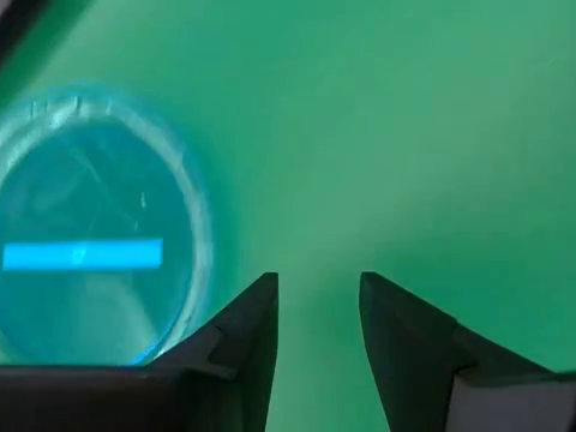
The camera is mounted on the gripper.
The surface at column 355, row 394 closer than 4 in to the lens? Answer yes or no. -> No
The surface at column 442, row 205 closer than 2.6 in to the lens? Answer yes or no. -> No
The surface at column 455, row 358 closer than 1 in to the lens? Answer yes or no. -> No
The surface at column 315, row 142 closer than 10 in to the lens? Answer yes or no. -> Yes
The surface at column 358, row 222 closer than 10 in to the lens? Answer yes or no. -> Yes
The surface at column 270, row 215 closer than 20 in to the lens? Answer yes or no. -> Yes
